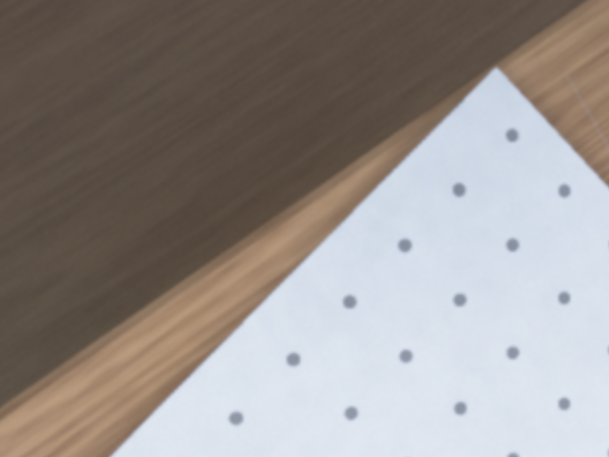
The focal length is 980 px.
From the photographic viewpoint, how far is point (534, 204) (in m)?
0.209

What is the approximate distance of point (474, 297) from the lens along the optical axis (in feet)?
0.684

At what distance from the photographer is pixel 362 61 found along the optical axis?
101.7cm

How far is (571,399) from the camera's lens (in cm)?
20.9

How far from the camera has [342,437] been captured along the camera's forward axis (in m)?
0.207

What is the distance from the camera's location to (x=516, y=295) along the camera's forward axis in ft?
0.685

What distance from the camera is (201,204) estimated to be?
1.008 metres
